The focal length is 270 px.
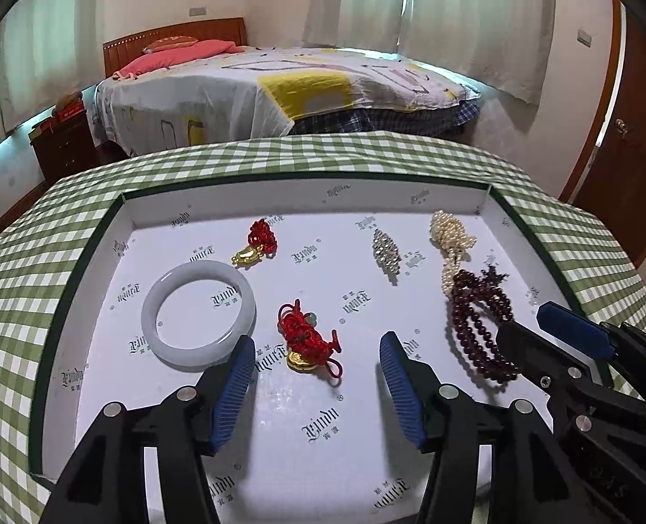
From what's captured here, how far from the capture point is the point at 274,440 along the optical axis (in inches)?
3.98

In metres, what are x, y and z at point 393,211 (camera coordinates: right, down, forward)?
(0.059, -0.043, 0.220)

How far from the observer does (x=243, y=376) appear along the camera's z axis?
0.301 feet

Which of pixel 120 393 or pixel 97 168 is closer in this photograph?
pixel 120 393

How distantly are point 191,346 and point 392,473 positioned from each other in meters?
0.120

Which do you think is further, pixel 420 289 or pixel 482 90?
pixel 482 90

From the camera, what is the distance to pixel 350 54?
123.0 centimetres

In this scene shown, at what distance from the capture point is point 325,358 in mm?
122

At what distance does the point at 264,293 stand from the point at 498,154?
5.605 feet

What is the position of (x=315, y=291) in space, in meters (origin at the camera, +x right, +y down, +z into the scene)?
(-0.005, 0.017, 0.161)

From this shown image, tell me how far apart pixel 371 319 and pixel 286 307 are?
0.049 metres

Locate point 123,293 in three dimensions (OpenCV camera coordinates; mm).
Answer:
(-134, 20, 145)

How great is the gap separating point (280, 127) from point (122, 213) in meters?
0.285

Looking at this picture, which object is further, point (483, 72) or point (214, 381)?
point (483, 72)

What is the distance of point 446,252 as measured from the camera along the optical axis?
0.194 metres

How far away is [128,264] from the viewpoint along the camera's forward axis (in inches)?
6.39

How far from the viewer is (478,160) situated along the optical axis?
0.394 meters

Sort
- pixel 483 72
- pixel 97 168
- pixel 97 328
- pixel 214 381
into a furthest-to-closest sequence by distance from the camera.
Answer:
pixel 483 72 > pixel 97 168 > pixel 97 328 > pixel 214 381

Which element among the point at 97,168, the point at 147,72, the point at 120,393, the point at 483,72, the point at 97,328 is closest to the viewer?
the point at 120,393

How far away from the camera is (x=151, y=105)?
0.591 metres

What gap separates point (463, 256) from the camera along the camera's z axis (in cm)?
19.3

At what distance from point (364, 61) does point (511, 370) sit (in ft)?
4.042

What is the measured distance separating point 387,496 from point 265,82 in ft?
1.614
